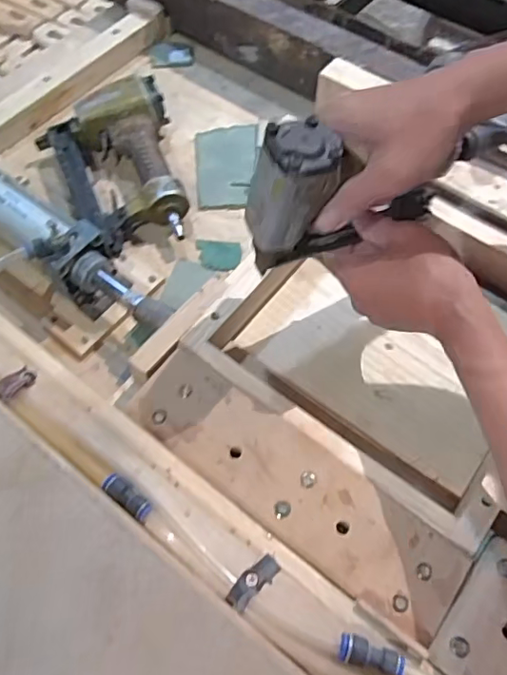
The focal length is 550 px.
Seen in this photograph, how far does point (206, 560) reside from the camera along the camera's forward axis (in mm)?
376

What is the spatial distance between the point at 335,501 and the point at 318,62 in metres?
0.532

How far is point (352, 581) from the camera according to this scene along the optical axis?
1.255ft

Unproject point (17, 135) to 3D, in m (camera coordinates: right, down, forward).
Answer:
(-0.295, -0.252, 0.682)

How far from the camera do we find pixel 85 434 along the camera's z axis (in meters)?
0.421

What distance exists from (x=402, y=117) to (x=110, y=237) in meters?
0.351

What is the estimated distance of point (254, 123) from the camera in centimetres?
71.2

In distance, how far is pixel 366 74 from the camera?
643 millimetres

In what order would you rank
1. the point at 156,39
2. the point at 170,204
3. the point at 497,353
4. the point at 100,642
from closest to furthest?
the point at 100,642, the point at 497,353, the point at 170,204, the point at 156,39

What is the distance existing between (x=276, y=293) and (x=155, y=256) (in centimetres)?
14.8

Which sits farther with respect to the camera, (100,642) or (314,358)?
(314,358)

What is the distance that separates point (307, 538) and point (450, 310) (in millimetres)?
194

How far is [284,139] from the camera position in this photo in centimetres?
35.1

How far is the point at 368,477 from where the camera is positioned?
16.87 inches

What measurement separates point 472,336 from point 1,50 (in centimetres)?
141.0

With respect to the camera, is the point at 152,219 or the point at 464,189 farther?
the point at 152,219

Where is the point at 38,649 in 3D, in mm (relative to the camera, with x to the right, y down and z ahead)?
(-117, 170, 293)

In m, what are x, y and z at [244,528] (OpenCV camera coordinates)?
(-0.006, 0.138, 0.393)

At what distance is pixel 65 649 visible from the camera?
0.960 ft

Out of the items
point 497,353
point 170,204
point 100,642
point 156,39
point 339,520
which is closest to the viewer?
point 100,642

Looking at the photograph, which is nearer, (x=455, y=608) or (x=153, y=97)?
(x=455, y=608)

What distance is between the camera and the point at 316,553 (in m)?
0.392

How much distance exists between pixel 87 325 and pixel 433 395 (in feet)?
1.151
